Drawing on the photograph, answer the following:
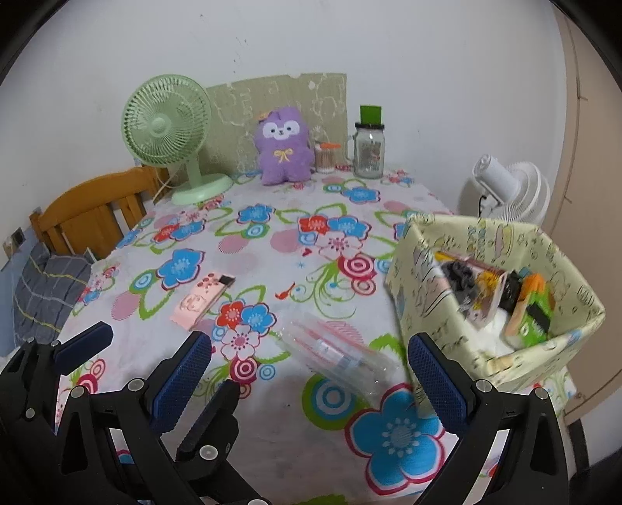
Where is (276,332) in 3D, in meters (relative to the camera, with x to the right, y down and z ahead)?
(-0.033, 0.066, 0.232)

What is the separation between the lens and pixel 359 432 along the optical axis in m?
0.15

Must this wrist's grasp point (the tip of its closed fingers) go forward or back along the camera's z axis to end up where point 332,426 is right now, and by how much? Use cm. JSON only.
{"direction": "forward", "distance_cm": 2.7}

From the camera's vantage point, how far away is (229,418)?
0.283 feet

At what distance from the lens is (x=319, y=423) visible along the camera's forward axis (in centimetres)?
15.9

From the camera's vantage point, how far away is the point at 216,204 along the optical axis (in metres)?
0.49

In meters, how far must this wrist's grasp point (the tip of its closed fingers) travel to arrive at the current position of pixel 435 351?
0.07

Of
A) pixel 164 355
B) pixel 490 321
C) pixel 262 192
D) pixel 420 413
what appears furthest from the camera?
pixel 262 192

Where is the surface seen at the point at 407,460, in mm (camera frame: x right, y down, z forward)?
(74, 147, 124)

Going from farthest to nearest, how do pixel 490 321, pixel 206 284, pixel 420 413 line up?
pixel 206 284
pixel 490 321
pixel 420 413

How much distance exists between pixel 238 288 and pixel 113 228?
2.598ft

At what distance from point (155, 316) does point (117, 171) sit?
0.68 m

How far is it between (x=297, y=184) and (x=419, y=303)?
1.472 feet

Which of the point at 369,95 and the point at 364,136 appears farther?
the point at 369,95

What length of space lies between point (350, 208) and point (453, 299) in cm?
33.0

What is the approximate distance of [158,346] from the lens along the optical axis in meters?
0.22

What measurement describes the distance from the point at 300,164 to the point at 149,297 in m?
0.43

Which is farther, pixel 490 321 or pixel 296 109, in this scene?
pixel 296 109

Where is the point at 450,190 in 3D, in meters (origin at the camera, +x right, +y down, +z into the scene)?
(0.504, -0.271, 0.716)

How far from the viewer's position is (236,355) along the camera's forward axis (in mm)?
212

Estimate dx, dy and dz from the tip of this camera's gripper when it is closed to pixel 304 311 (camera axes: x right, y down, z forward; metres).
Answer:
(-0.005, 0.011, 0.121)

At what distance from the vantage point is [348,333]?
22.2 cm

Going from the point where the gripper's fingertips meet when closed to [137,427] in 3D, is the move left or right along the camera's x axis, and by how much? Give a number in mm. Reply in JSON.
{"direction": "left", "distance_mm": 52}

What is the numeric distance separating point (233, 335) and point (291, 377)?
7.8cm

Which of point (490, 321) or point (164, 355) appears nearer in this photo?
point (490, 321)

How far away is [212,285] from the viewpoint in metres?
0.28

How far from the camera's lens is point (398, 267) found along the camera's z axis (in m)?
0.22
